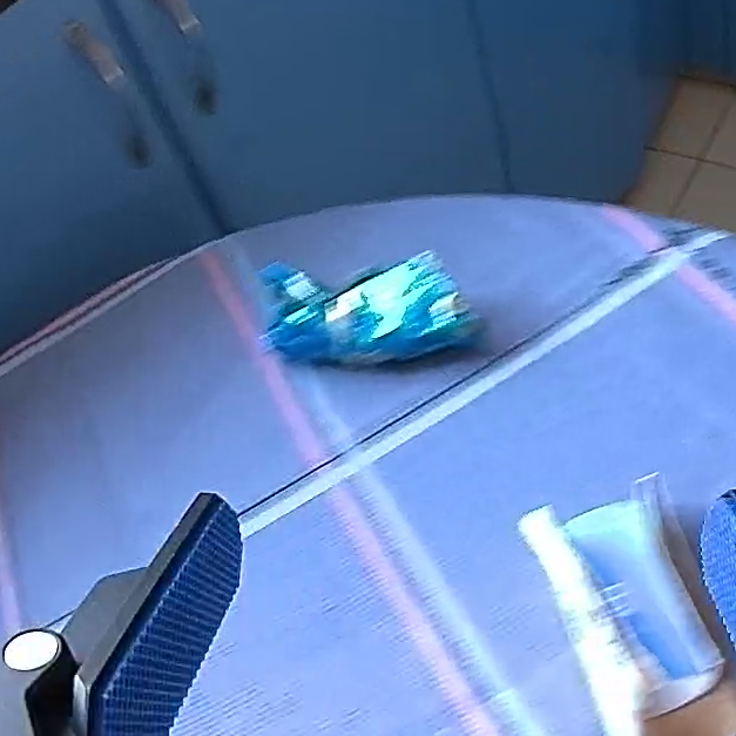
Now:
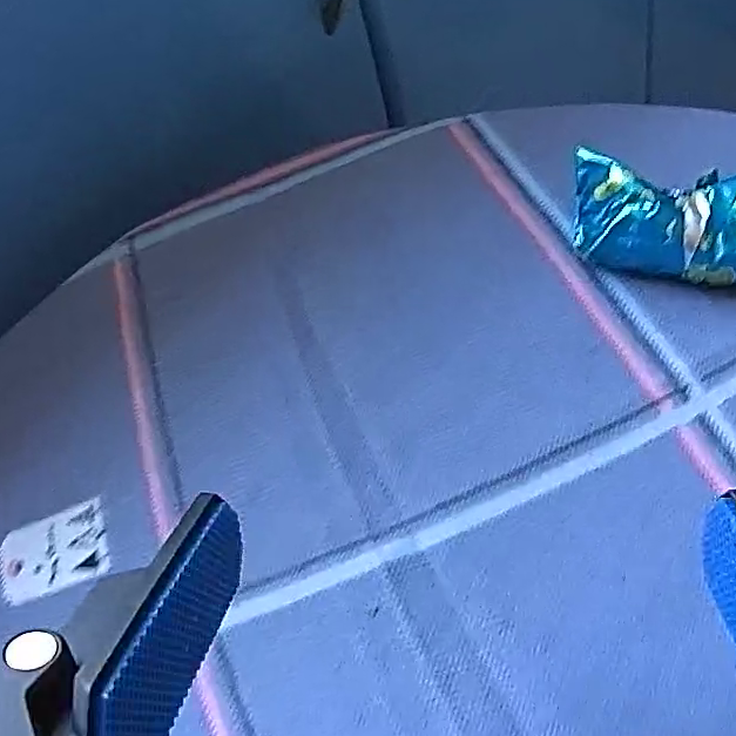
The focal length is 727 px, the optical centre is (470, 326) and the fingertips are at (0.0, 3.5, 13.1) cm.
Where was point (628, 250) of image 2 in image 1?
[300, 347]
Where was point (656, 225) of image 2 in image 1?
[314, 324]
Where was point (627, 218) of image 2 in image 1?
[291, 323]
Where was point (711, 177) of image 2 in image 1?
[368, 274]
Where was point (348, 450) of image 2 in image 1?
[121, 526]
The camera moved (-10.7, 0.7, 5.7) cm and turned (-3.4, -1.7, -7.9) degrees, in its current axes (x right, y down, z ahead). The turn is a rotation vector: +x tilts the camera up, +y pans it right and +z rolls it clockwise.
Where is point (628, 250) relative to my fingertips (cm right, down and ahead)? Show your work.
In image 1: (300, 347)
Lens distortion: small
Corrected for the turn = (300, 347) rotated by (3.4, 1.7, 7.9) degrees = (324, 282)
Shift in x = 324 - 628 = -304 px
Pixels from centre = 324 - 470 = -146 px
Depth = (focal length · move right - pixels from centre · move ahead) / shift = (727 · (-10.7) - (-146) · 5.7) / (-304) = (-7778.9 - (-832.2)) / (-304) = -6946.7 / (-304) = 22.9 cm
Right of the camera ≈ 5.1 cm
Down from the camera ≈ -2.5 cm
Offset = (right, down, depth) - fingertips = (5.1, -2.5, 22.9) - (0.0, 3.5, 13.1) = (5.1, -6.0, 9.8) cm
Would the fingertips close on that exact spot? no
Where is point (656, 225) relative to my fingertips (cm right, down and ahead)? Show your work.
In image 1: (314, 324)
Lens distortion: small
Corrected for the turn = (314, 324) rotated by (3.4, 1.7, 7.9) degrees = (341, 261)
Shift in x = 341 - 656 = -315 px
Pixels from centre = 341 - 470 = -129 px
Depth = (focal length · move right - pixels from centre · move ahead) / shift = (727 · (-10.7) - (-129) · 5.7) / (-315) = (-7778.9 - (-735.3)) / (-315) = -7043.6 / (-315) = 22.4 cm
Right of the camera ≈ 5.9 cm
Down from the camera ≈ -3.2 cm
Offset = (right, down, depth) - fingertips = (5.9, -3.2, 22.4) - (0.0, 3.5, 13.1) = (5.9, -6.7, 9.3) cm
Would the fingertips close on that exact spot? no
